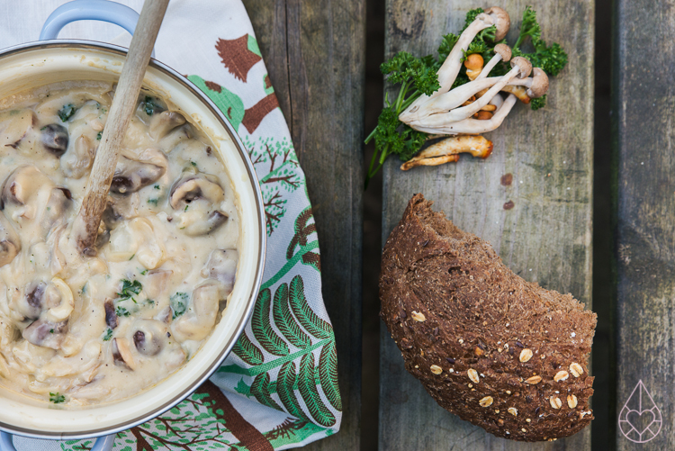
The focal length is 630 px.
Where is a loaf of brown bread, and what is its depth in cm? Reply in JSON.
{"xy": [484, 331], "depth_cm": 41.6}
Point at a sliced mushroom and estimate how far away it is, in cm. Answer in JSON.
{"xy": [198, 203], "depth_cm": 38.5}
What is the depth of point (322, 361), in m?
0.446
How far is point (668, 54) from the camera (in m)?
0.481
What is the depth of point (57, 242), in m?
0.380
